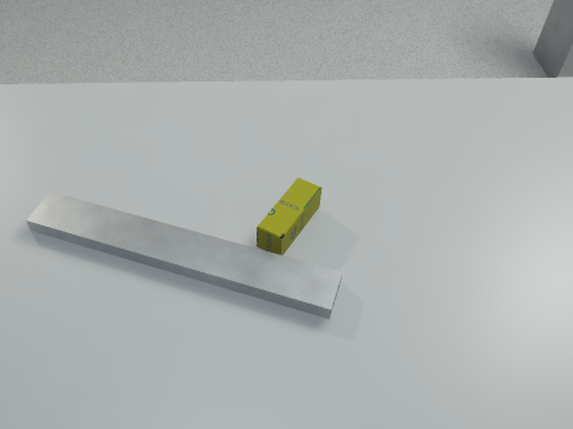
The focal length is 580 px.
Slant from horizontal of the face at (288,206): 0 degrees
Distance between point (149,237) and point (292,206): 10.7 cm
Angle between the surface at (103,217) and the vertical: 90 degrees
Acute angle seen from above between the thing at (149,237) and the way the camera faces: 76 degrees
